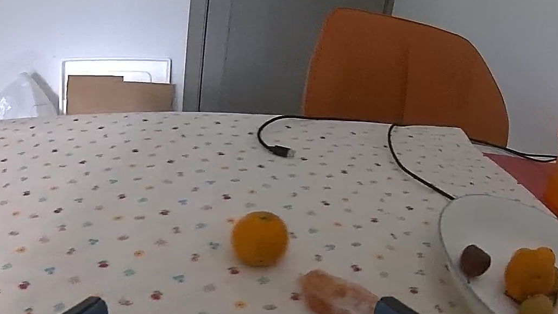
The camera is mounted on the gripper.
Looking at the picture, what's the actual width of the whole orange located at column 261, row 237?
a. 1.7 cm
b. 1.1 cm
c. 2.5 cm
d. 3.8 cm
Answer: d. 3.8 cm
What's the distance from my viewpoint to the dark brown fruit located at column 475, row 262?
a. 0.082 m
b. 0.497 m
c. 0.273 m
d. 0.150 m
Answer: c. 0.273 m
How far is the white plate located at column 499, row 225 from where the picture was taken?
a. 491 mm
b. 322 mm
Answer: b. 322 mm
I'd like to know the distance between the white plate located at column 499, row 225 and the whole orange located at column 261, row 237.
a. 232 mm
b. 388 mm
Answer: a. 232 mm
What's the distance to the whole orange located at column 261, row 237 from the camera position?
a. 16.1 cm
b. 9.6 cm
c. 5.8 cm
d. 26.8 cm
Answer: d. 26.8 cm
